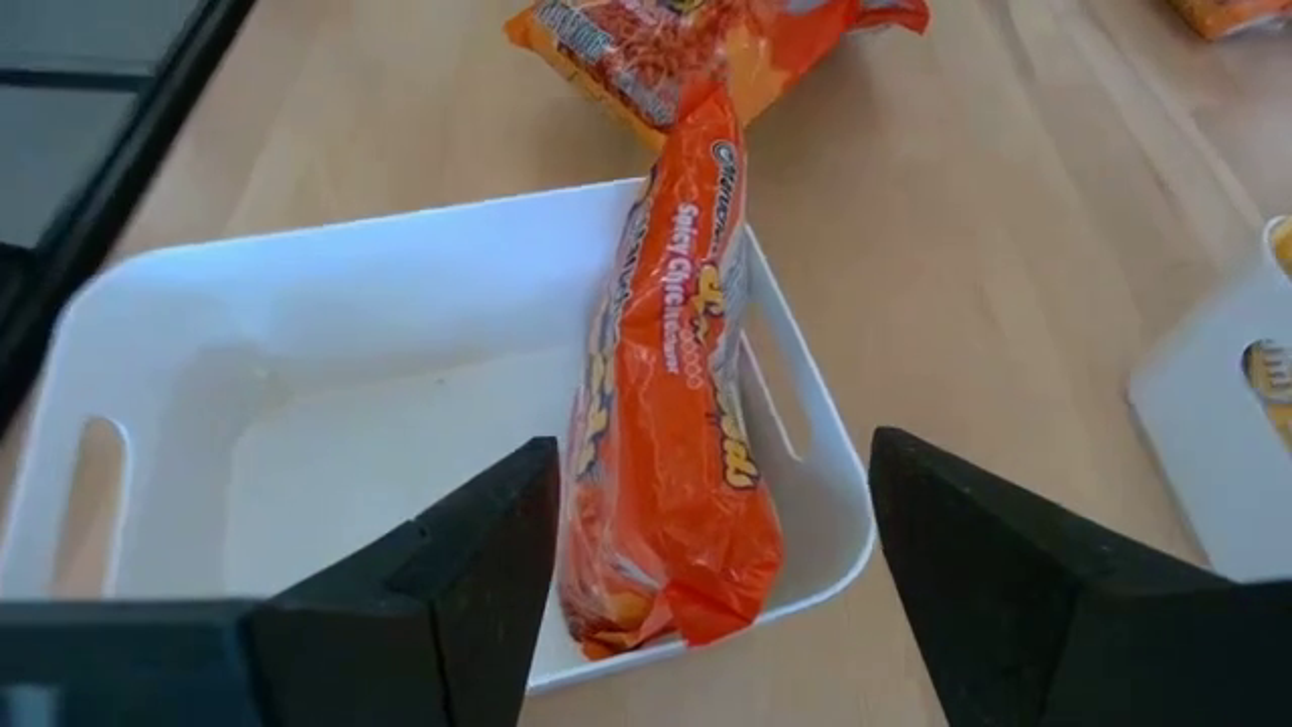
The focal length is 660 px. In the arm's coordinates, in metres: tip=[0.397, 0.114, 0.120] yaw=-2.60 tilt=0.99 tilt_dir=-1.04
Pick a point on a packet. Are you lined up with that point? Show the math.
Packet: at (671, 556)
Spot straight below the gripper: (698, 529)
Error right in the image ≈ -0.005 m
Error up in the image ≈ -0.005 m
Image right, in the arm's axes = (cos(yaw), sin(yaw)) = (cos(-2.60), sin(-2.60)) = (-0.857, -0.516)
Image up, in the arm's axes = (-sin(yaw), cos(yaw)) = (0.516, -0.857)
Move = error right × image right + error up × image up = -0.005 × (-0.857, -0.516) + (-0.005) × (0.516, -0.857) = (0.002, 0.007) m
Target = tip + move = (0.397, 0.114) + (0.002, 0.007) = (0.399, 0.121) m
Length of the move = √(0.002² + 0.007²) = 0.007 m
Lined up (within 0.02 m)? 0.007 < 0.02, so yes
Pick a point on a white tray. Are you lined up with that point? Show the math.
White tray: at (315, 366)
Spot straight below the gripper: (698, 529)
Error right in the image ≈ -0.134 m
Error up in the image ≈ 0.095 m
Image right, in the arm's axes = (cos(yaw), sin(yaw)) = (cos(-2.60), sin(-2.60)) = (-0.857, -0.516)
Image up, in the arm's axes = (-sin(yaw), cos(yaw)) = (0.516, -0.857)
Move = error right × image right + error up × image up = -0.134 × (-0.857, -0.516) + 0.095 × (0.516, -0.857) = (0.164, -0.012) m
Target = tip + move = (0.397, 0.114) + (0.164, -0.012) = (0.561, 0.102) m
Length of the move = √(0.164² + (-0.012)²) = 0.164 m
Lined up (within 0.02 m)? 0.164 ≥ 0.02, so no
